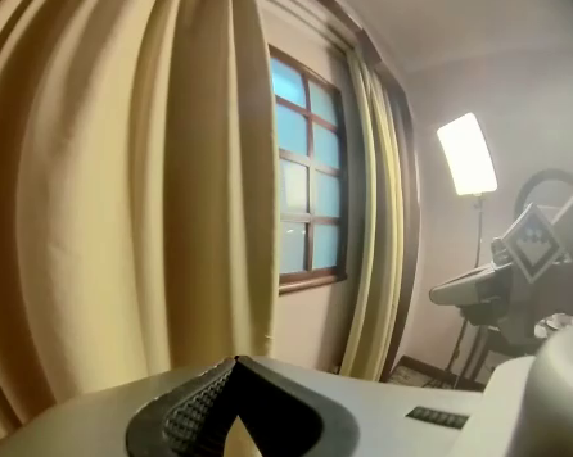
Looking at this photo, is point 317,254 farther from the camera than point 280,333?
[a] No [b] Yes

b

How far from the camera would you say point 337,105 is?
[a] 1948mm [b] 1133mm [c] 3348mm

b

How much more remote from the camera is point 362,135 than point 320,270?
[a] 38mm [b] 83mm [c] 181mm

c

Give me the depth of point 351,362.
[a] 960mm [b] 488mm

a

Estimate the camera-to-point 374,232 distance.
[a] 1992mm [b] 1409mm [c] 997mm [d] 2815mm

c

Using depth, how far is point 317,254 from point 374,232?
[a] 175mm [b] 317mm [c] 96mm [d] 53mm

b

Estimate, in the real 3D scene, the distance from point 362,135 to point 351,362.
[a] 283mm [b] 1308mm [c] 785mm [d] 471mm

b

